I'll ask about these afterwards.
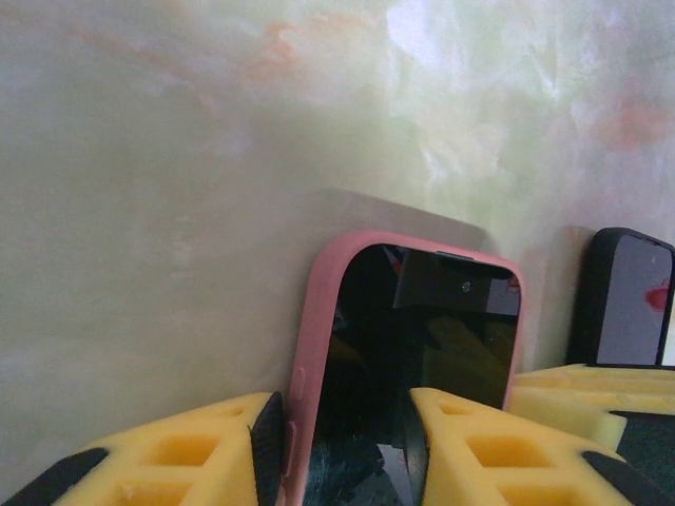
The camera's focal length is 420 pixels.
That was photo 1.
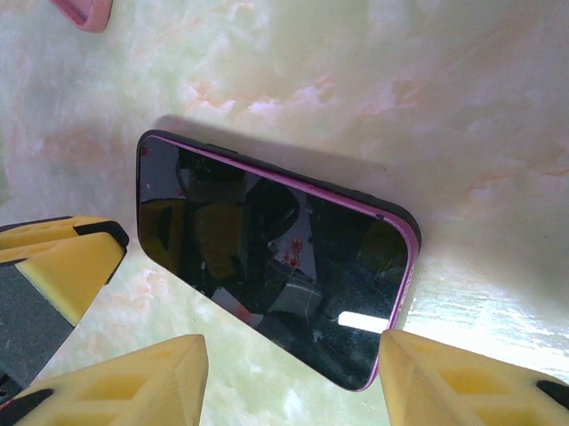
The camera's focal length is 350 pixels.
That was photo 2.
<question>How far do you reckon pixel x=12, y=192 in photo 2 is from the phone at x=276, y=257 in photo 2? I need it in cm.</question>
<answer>Roughly 32.4 cm</answer>
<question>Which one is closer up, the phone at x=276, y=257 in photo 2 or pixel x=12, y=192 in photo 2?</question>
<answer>The phone at x=276, y=257 in photo 2</answer>
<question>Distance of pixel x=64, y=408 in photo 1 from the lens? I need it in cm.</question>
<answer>Roughly 7.1 cm</answer>
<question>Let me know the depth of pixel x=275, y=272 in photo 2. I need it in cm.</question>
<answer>Roughly 14.5 cm</answer>
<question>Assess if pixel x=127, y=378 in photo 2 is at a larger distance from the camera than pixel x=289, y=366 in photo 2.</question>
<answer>No</answer>
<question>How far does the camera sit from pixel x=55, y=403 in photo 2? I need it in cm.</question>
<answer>Roughly 6.0 cm</answer>
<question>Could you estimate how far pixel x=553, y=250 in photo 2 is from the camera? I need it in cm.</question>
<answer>Roughly 10.1 cm</answer>
